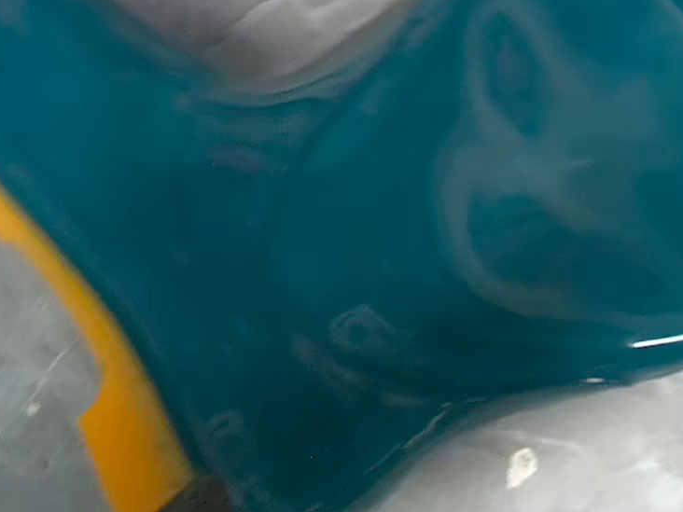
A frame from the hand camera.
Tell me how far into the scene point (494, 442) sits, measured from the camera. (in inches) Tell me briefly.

Roughly 9.0 inches.

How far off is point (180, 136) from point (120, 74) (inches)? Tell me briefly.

Around 1.1 inches.

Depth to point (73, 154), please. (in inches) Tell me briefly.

Roughly 9.0 inches.

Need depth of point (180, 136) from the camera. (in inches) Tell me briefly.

It's 9.0 inches away.

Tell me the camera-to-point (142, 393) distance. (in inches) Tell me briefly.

It's about 8.8 inches away.

